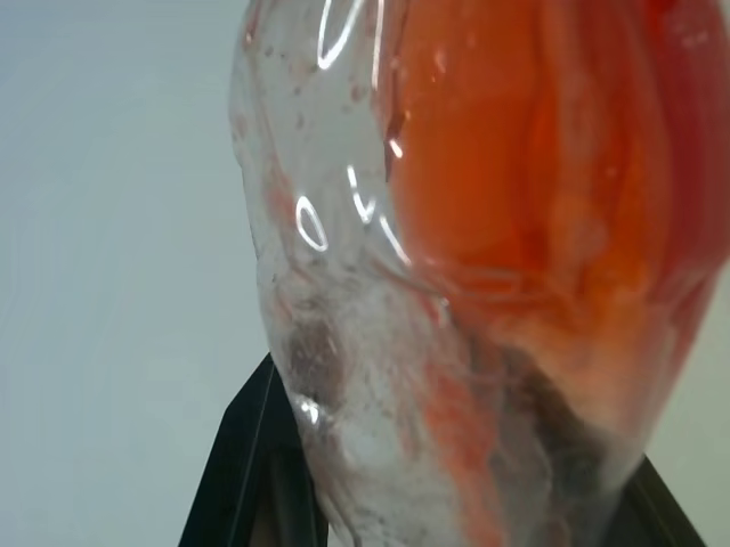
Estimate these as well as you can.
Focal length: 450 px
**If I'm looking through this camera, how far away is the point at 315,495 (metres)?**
0.070 m

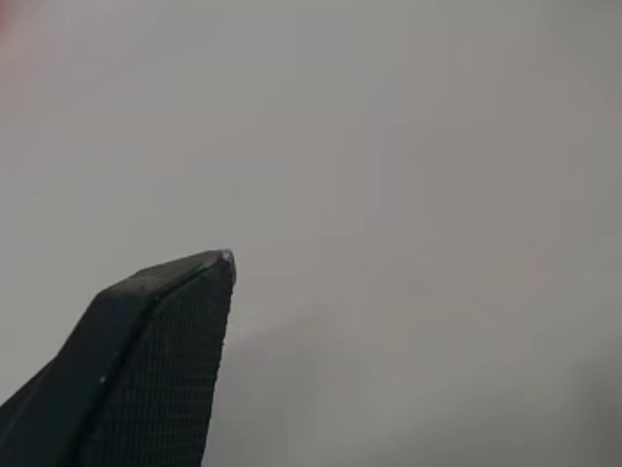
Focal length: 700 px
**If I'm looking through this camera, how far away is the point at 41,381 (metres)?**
0.069 m

